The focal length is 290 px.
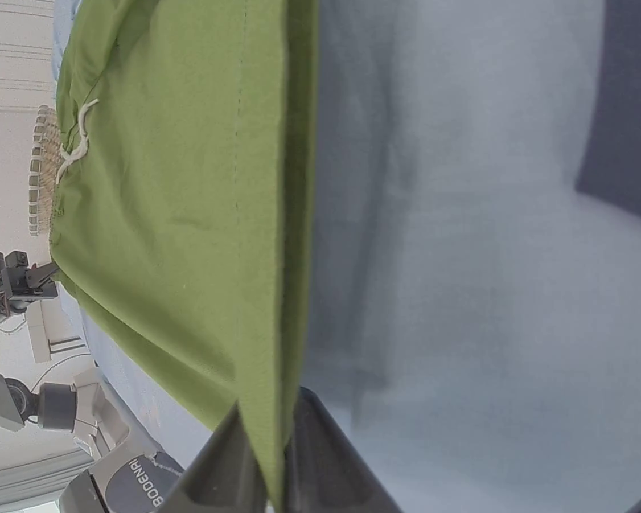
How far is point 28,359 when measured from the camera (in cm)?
211.3

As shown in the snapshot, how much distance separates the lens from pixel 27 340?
2122 millimetres

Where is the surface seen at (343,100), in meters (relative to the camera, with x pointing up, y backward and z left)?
(0.045, -0.080, -0.008)

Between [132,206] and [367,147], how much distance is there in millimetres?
156

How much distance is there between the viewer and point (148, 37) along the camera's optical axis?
135 mm

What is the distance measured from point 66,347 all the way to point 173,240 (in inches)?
146.75

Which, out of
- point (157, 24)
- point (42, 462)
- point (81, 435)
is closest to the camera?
point (157, 24)

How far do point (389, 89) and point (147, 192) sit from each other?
0.461 ft

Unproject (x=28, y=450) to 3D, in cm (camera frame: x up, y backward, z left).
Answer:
(-234.9, -199.9, 322.4)

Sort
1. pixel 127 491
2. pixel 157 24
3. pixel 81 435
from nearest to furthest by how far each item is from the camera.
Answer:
pixel 157 24 < pixel 127 491 < pixel 81 435

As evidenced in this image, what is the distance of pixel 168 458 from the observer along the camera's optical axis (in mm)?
220

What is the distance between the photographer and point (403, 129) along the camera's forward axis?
71 millimetres

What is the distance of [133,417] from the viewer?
289mm

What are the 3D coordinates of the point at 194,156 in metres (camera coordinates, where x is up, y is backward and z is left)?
(0.045, -0.119, 0.055)

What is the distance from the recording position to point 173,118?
0.12m

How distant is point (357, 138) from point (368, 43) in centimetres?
2.7

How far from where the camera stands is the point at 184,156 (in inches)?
4.87

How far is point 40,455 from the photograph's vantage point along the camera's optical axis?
2.09 metres

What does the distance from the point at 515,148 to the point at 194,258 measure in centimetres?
12.3

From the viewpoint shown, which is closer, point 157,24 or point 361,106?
point 361,106

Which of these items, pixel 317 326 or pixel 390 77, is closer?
pixel 390 77

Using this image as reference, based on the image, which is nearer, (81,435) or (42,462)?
(81,435)

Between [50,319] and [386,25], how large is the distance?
3762mm
